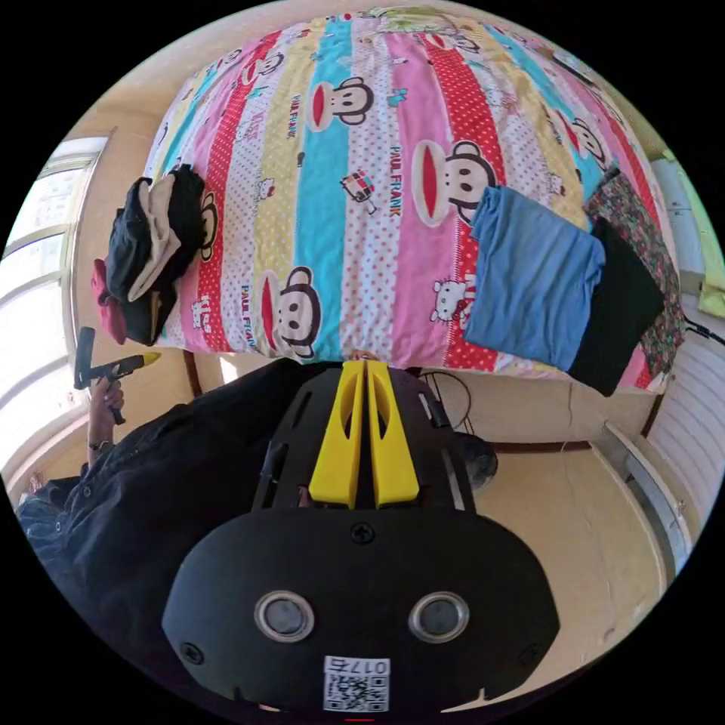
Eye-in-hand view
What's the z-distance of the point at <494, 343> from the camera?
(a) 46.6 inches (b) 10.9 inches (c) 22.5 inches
b
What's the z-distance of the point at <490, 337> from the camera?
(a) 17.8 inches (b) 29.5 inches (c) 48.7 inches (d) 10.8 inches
d
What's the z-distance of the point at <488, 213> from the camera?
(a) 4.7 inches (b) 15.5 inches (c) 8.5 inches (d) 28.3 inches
c
